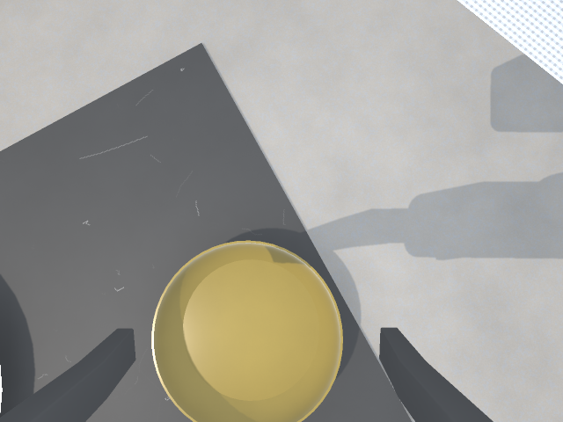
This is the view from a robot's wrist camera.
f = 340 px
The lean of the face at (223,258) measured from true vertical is 42°.
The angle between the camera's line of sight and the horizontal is 84°.
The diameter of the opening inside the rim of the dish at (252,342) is 4 inches.
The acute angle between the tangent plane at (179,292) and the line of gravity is 34°.
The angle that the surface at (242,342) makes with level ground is 0°.
